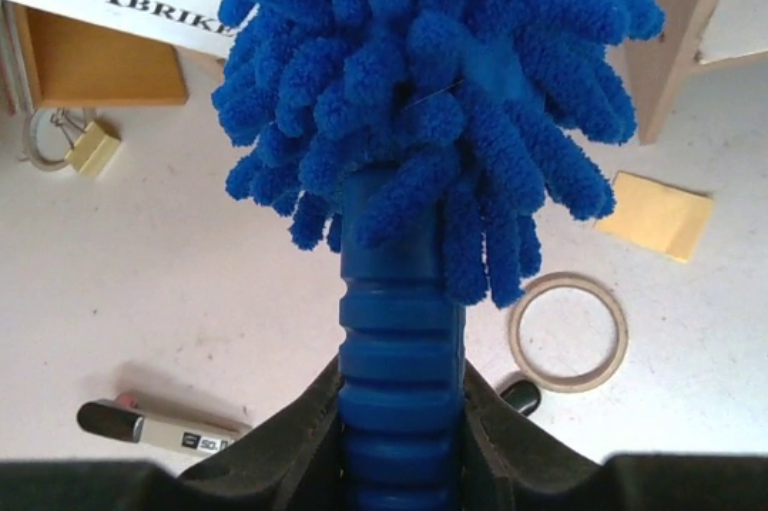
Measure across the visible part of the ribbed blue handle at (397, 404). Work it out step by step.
Actual size ≈ 2.4 cm
Edges: (339, 404), (462, 404)
Size in pixels = 462 − 339 = 123 px
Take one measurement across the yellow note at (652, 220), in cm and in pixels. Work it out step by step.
Actual size ≈ 5.2 cm
Edges: (643, 247), (666, 185)
Size in pixels = √((666 − 643)² + (247 − 185)²) = 66 px
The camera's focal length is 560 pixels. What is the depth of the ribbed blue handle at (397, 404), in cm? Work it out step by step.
Distance = focal length × actual size / size in pixels = 560 × 2.4 / 123 = 10.9 cm
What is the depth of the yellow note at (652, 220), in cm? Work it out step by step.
Distance = focal length × actual size / size in pixels = 560 × 5.2 / 66 = 44.1 cm
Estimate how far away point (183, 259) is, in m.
0.555
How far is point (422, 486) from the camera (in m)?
0.107
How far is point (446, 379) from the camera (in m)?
0.110
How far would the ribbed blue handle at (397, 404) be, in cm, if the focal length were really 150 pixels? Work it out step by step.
Distance = focal length × actual size / size in pixels = 150 × 2.4 / 123 = 2.9 cm
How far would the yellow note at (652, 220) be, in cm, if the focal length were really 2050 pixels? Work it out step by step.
Distance = focal length × actual size / size in pixels = 2050 × 5.2 / 66 = 161.5 cm
